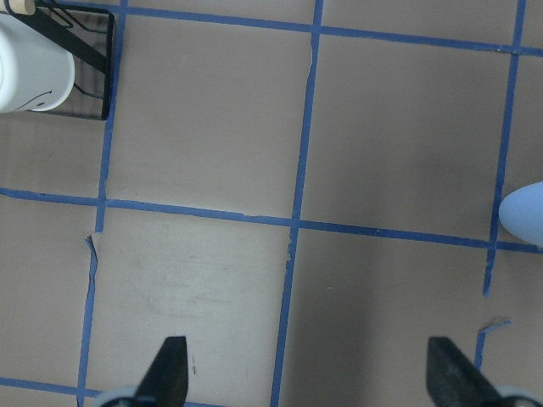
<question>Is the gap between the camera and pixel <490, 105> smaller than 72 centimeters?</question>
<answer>Yes</answer>
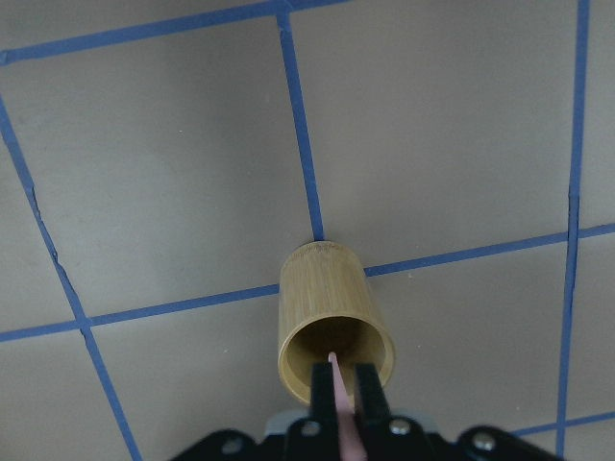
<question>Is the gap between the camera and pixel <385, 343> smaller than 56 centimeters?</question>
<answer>Yes</answer>
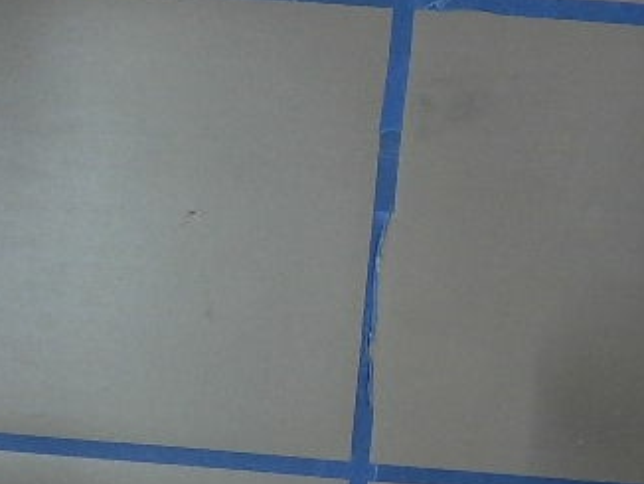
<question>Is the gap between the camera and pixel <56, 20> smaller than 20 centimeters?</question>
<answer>No</answer>
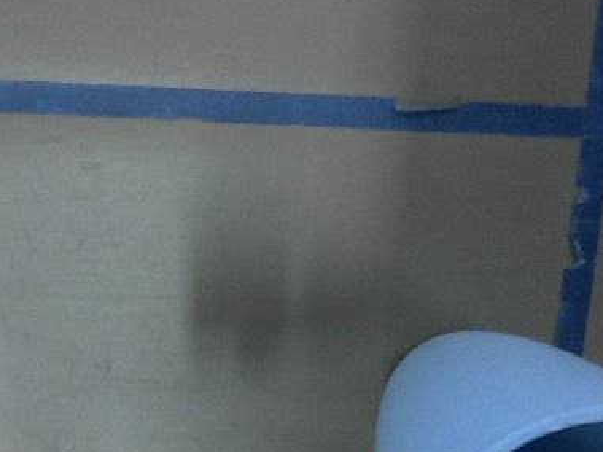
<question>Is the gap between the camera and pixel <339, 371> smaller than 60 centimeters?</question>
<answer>Yes</answer>
